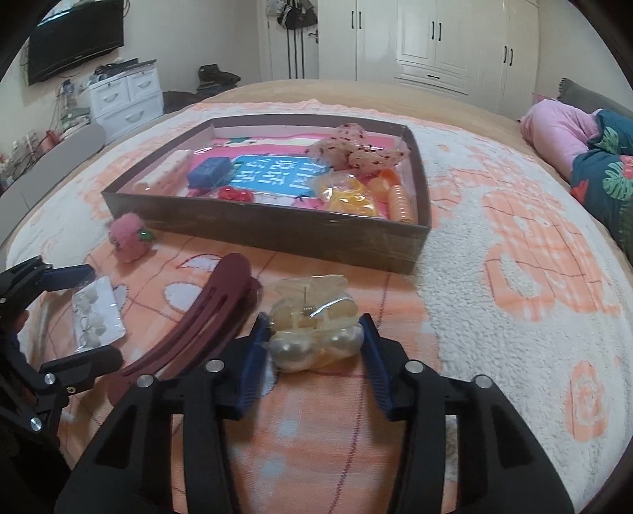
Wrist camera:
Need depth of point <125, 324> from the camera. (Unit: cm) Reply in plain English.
The z-distance from the camera to point <125, 324> is 11.5 centimeters.
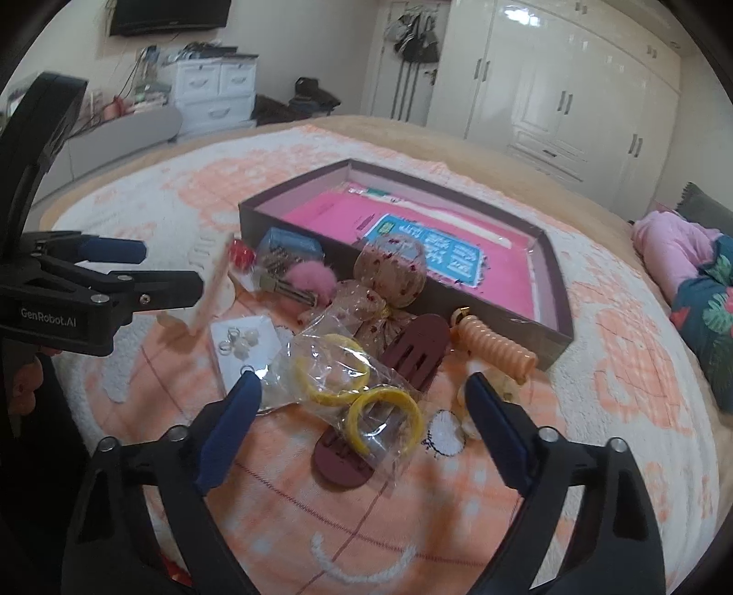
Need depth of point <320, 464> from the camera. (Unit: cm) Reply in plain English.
The z-distance from the camera to point <320, 464> is 11.2 centimeters.
